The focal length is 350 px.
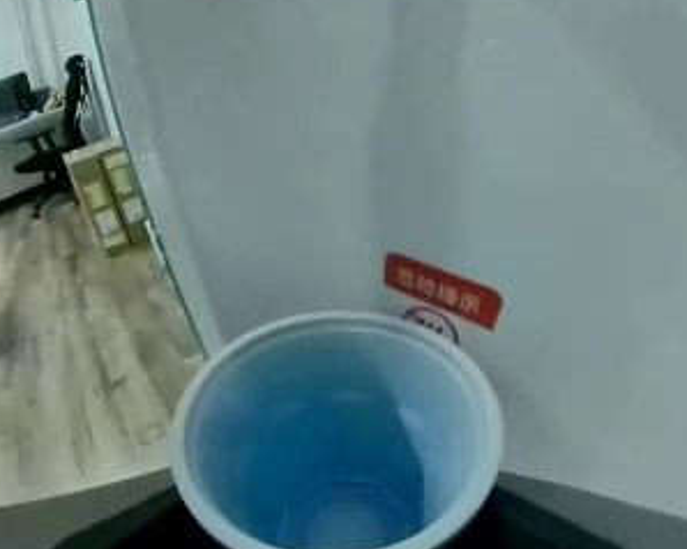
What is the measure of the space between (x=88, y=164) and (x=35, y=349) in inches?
31.08

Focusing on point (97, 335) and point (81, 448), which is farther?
point (97, 335)

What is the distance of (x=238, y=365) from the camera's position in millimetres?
92

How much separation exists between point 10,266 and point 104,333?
1.20 meters

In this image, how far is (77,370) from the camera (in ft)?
2.76

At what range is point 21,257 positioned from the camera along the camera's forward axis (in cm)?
154.2

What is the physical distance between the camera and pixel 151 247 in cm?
144.4

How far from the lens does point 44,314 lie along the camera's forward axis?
1.07 meters

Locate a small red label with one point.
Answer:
[441,289]

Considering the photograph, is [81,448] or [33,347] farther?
[33,347]

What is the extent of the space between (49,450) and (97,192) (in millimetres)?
1099

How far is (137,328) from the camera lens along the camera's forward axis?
38.90 inches

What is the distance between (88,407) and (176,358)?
267 millimetres

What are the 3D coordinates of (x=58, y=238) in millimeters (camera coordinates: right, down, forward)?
(-1642, -226, 1674)

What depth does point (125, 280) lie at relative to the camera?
122.8 cm

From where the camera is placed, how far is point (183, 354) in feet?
2.92

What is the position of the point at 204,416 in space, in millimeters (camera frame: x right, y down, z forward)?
(-35, 35, 79)
